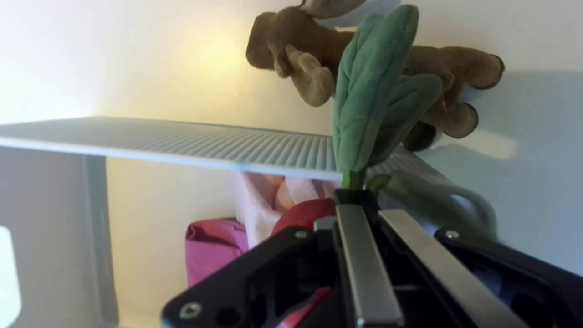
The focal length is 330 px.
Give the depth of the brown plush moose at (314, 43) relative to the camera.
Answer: about 10.5 inches
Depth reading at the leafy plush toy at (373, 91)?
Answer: about 5.4 inches
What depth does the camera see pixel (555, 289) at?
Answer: about 3.7 inches
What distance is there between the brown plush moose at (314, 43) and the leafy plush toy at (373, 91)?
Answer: about 5.7 inches
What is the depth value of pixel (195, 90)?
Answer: about 13.5 inches
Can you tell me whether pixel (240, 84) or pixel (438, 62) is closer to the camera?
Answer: pixel (438, 62)
